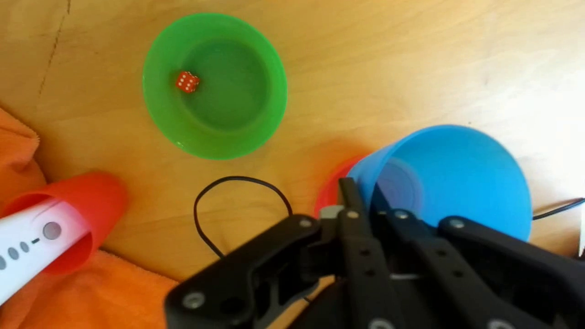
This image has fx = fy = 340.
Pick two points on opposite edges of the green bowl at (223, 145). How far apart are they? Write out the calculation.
Actual size ≈ 12.0 cm
Opposite edges: (142, 86), (287, 86)
Size in pixels = 287 - 142 = 145 px
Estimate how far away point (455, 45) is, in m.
0.312
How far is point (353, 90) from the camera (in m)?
0.325
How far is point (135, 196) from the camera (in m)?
0.361
